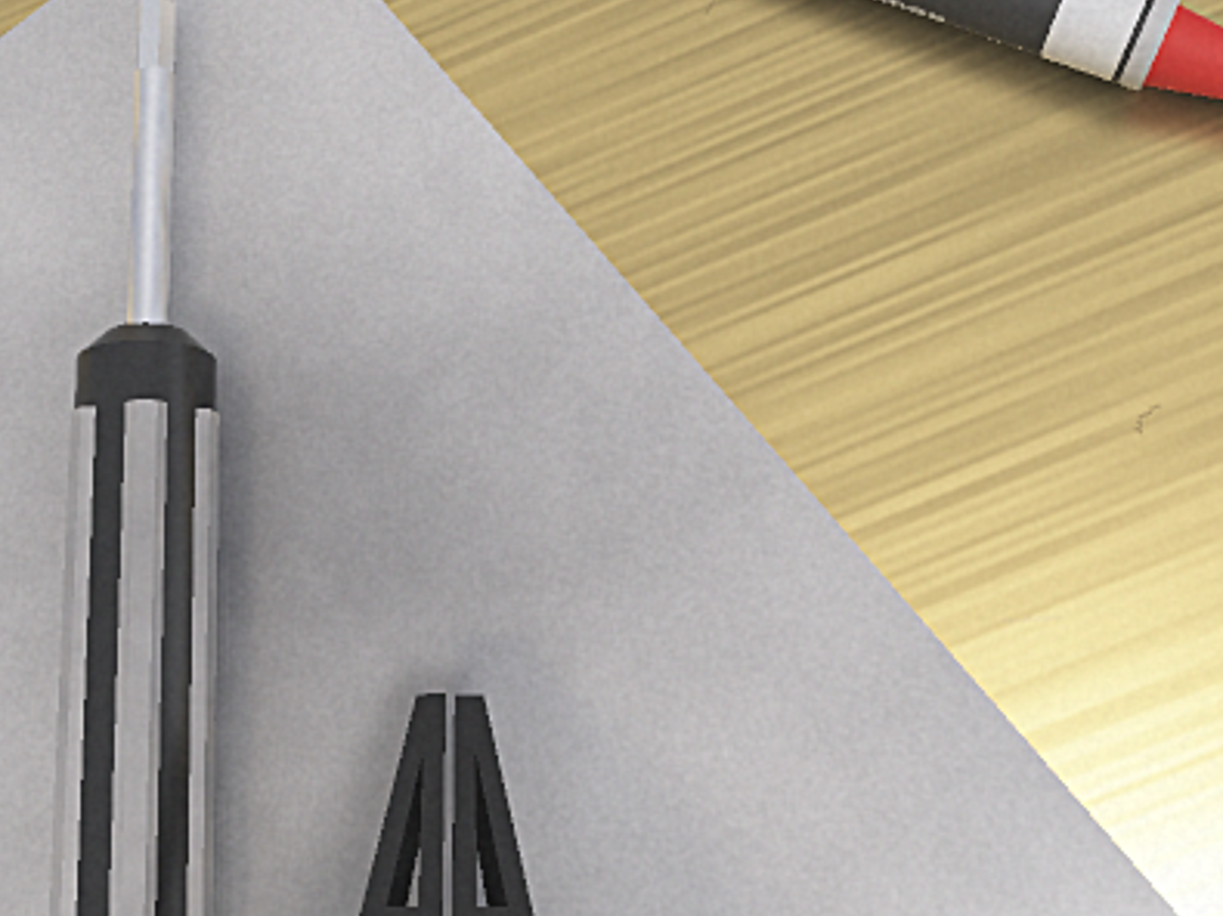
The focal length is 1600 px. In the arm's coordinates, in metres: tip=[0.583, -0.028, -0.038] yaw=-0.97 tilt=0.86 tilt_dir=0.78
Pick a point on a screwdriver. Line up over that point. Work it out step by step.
Screwdriver: pixel (137, 620)
Spot straight below the gripper: (470, 736)
Gap right in the image ≈ -0.031 m
Gap up in the image ≈ 0.011 m
Image right, in the arm's axes = (cos(yaw), sin(yaw)) = (cos(-0.97), sin(-0.97)) = (0.565, -0.825)
Image up, in the arm's axes = (-sin(yaw), cos(yaw)) = (0.825, 0.565)
Move = gap right · image right + gap up · image up = -0.031 · (0.565, -0.825) + 0.011 · (0.825, 0.565) = (-0.008, 0.032) m
New position = tip + move = (0.583, -0.028) + (-0.008, 0.032) = (0.575, 0.004) m
Distance to move = √((-0.008)² + 0.032²) = 0.033 m
Lined up before the move (within 0.02 m)? 0.033 ≥ 0.02, so no
